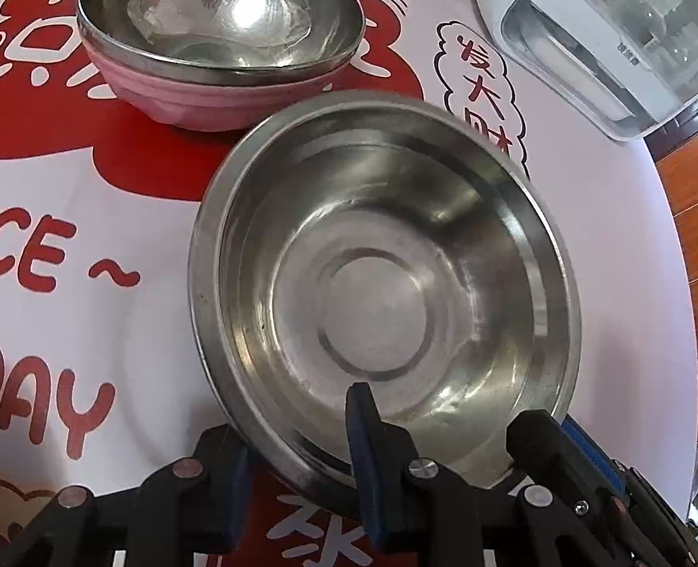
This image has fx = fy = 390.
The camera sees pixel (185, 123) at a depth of 131 mm.
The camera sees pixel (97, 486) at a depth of 101 mm.
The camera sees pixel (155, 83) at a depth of 101 mm.
